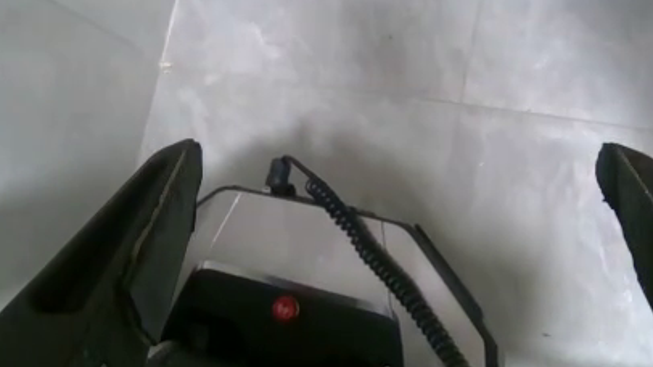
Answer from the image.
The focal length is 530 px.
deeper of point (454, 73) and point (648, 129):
point (454, 73)
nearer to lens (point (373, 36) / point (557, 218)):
point (557, 218)
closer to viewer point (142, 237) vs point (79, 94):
point (142, 237)
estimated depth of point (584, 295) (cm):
69
